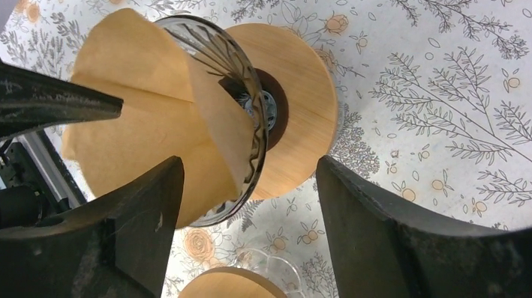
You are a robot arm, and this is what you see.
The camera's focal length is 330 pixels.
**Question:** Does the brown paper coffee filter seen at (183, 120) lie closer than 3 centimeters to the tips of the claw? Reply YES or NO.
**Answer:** NO

